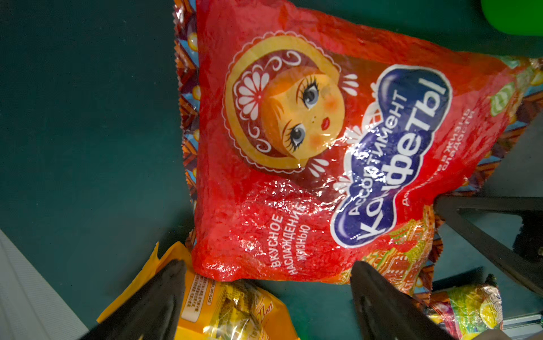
Lining my fingers up with the red candy bag at <351, 119> takes a sideways move of 4.5 centimetres to the right.
For the fingertips to be even with the red candy bag at <351, 119>, the arm must advance 4.1 centimetres.
For the fingers to point right at the red candy bag at <351, 119>, the wrist-cam view says move up.
